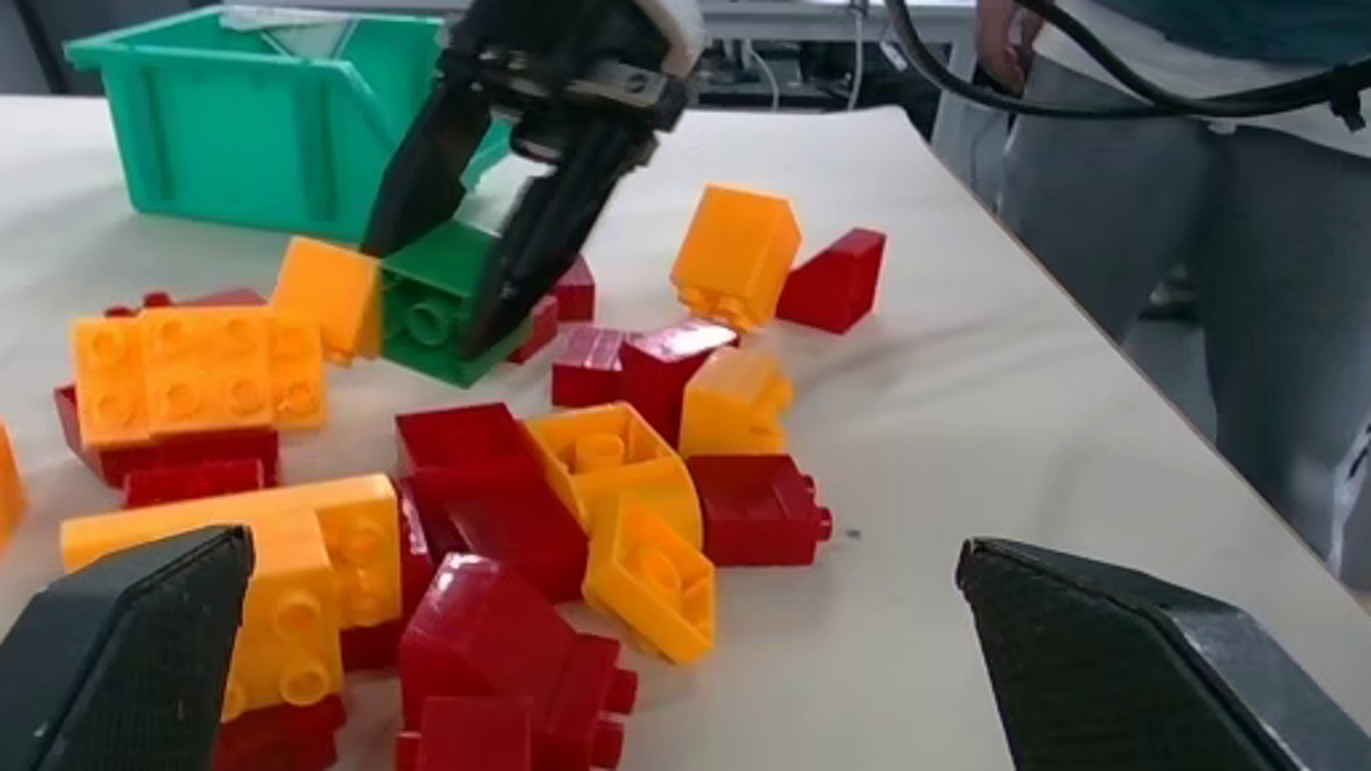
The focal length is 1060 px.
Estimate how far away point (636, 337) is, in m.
0.349
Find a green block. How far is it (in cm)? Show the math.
Position in the image: (430, 278)
Endpoints: (453, 225), (453, 382)
Apparent size = 382 - 225 = 157 px
Physical size ≈ 4.7 cm
Depth = focal length × physical size / apparent size = 1060 × 4.7 / 157 = 31.7 cm
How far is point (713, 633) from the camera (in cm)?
26.5
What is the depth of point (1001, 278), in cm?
47.7
